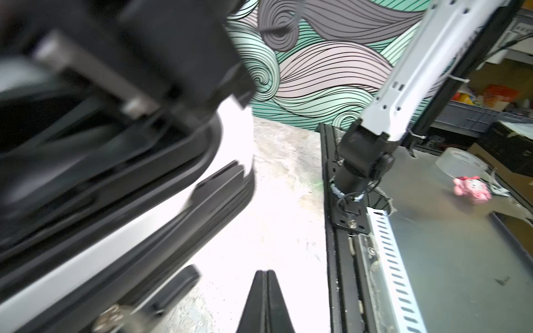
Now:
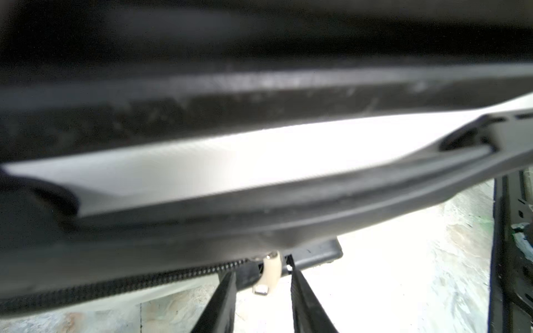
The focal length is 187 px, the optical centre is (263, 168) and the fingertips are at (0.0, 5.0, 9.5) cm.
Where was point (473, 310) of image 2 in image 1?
[317, 248]
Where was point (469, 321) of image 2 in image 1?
[316, 256]
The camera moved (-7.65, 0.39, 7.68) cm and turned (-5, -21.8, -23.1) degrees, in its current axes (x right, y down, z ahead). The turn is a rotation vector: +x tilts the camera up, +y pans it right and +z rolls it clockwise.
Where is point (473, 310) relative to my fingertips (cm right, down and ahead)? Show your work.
Match in image 1: (317, 248)
Lens distortion: small
With the camera's turn undone = (317, 248) rotated by (5, 21.8, 23.1) degrees = (361, 272)
Disparity in x = 361 − 473 = -112 px
Pixels from centre = 361 − 263 = 98 px
Depth = (focal length × move right − pixels from centre × move ahead) ÷ disparity = (187 × (-7.65) − 98 × 7.68) ÷ (-112) = (-1430.55 − 752.64) ÷ (-112) = -2183.19 ÷ (-112) = 19.5 cm
Right of the camera ≈ 22.1 cm
Down from the camera ≈ 13.9 cm
From the fingertips = (right, down, depth) − fingertips = (22.1, 13.9, 19.5) − (0.0, 5.0, 9.5) = (22.1, 8.9, 10.0) cm
Would closing now pinch that exact spot? no
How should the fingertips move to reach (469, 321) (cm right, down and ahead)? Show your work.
Match in image 1: (316, 256)
Lens distortion: small
With the camera's turn undone = (316, 256) rotated by (5, 21.8, 23.1) degrees = (356, 279)
Disparity in x = 356 − 469 = -113 px
Pixels from centre = 356 − 263 = 93 px
Depth = (focal length × move right − pixels from centre × move ahead) ÷ disparity = (187 × (-7.65) − 93 × 7.68) ÷ (-113) = (-1430.55 − 714.24) ÷ (-113) = -2144.79 ÷ (-113) = 19.0 cm
Right of the camera ≈ 21.1 cm
Down from the camera ≈ 14.6 cm
From the fingertips = (right, down, depth) − fingertips = (21.1, 14.6, 19.0) − (0.0, 5.0, 9.5) = (21.1, 9.6, 9.5) cm
Would closing now pinch that exact spot? no
